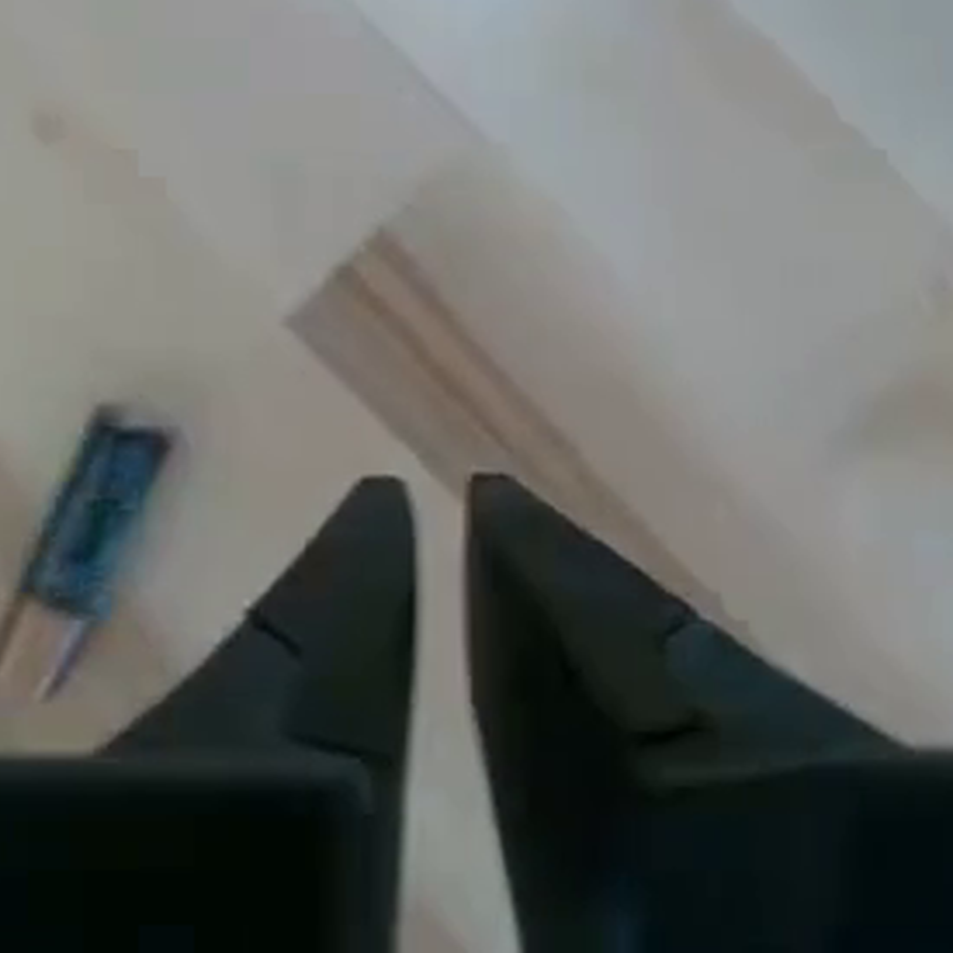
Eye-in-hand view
From one end to the other, the black-and-copper battery is roughly 2.1 in.
The estimated width of the black-and-copper battery is 0.6 in.
The camera depth at the black-and-copper battery is 7.6 in.
